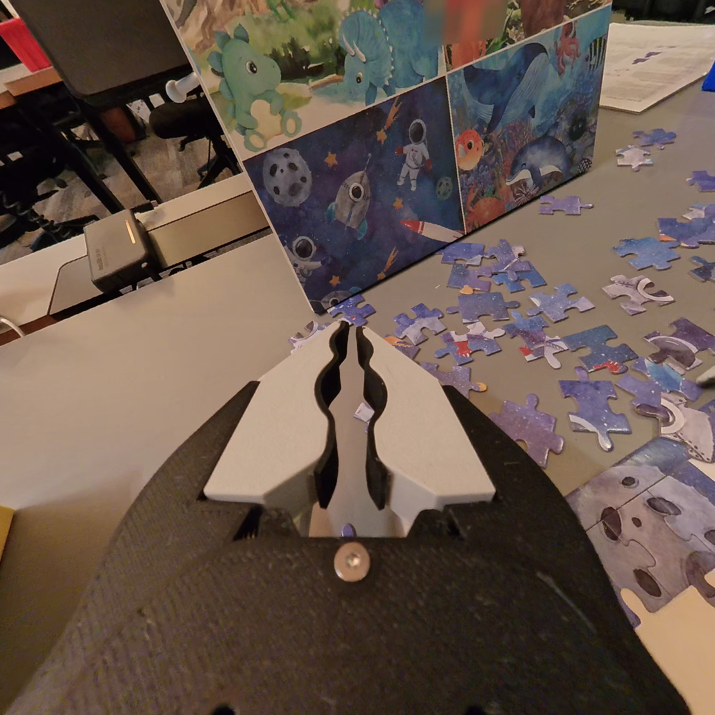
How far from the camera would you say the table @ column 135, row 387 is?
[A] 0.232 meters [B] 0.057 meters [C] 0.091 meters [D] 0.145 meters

A

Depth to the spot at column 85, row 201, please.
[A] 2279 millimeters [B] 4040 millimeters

A

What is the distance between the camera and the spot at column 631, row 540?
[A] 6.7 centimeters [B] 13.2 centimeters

B

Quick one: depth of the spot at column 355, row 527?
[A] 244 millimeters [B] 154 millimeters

B

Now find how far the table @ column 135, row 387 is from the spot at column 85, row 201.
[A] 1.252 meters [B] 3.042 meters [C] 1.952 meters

B

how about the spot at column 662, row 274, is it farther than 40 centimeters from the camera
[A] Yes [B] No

B

